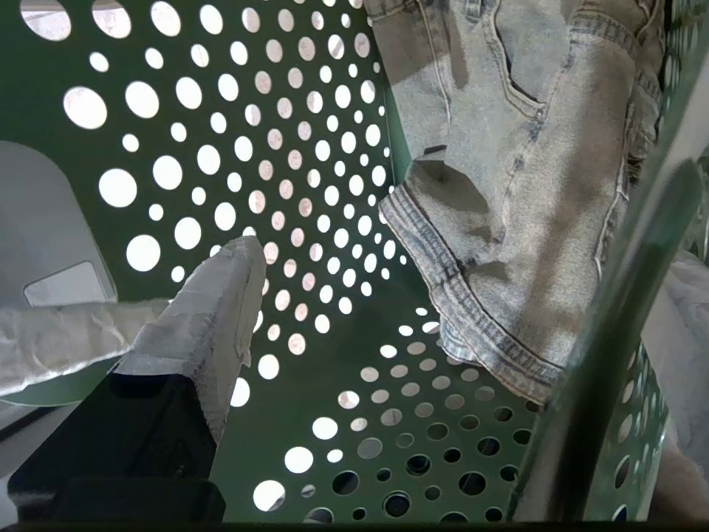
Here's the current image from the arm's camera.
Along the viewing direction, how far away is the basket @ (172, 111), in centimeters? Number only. 25.1
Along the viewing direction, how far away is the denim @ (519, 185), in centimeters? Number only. 29.4
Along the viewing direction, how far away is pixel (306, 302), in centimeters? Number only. 36.6
